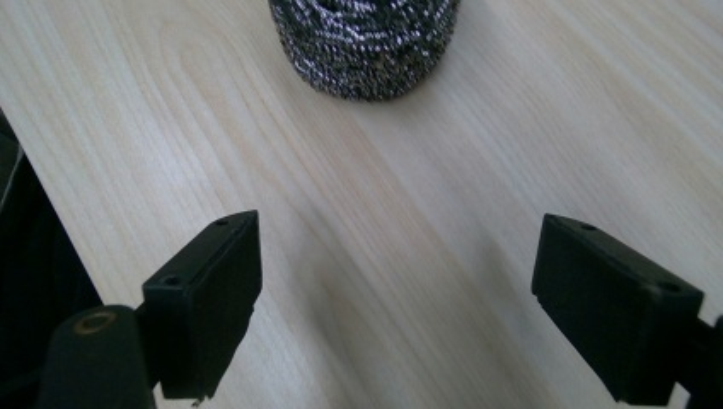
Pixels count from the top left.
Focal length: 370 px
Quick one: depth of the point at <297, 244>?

Roughly 0.124 m.

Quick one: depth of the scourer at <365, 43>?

Roughly 0.098 m.

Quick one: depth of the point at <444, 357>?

Roughly 0.115 m.

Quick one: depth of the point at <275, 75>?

Roughly 0.134 m.

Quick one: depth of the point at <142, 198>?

Roughly 0.131 m.

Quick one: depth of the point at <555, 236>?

Roughly 0.082 m.

